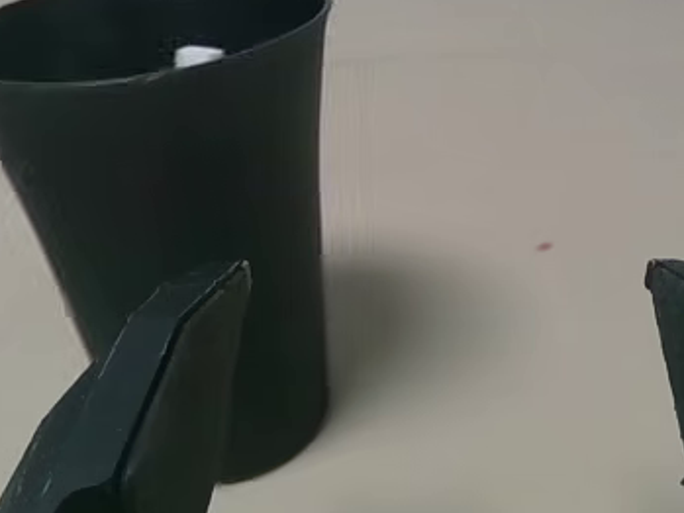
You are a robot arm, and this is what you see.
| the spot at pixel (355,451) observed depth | 0.21 m |
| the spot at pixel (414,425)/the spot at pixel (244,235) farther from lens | The spot at pixel (414,425) |
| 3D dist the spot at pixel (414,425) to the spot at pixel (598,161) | 0.18 m |
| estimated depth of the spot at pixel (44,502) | 0.08 m |
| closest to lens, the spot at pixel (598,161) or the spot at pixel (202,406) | The spot at pixel (202,406) |
